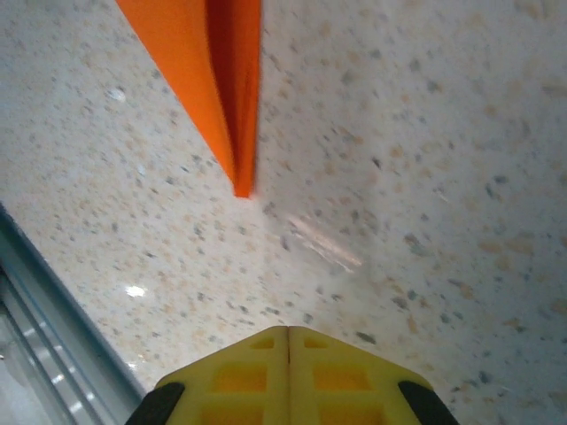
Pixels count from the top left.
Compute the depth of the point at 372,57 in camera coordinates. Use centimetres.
8.1 cm.
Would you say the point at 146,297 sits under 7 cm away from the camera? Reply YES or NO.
NO.
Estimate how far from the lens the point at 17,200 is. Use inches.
9.2 in.
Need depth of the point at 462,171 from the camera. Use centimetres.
7.3 cm.
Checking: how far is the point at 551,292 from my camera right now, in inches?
2.6 in.
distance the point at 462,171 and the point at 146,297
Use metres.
0.134 m.
